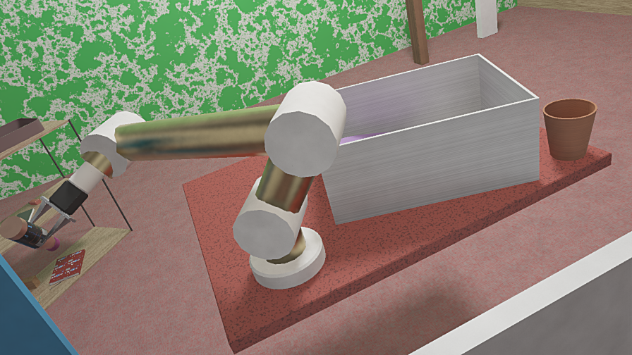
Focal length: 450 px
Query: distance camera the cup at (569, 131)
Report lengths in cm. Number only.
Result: 84.2
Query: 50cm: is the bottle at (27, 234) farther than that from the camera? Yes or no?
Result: Yes
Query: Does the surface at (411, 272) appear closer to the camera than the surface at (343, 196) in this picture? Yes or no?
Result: No
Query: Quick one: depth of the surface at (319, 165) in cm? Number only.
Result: 63.6
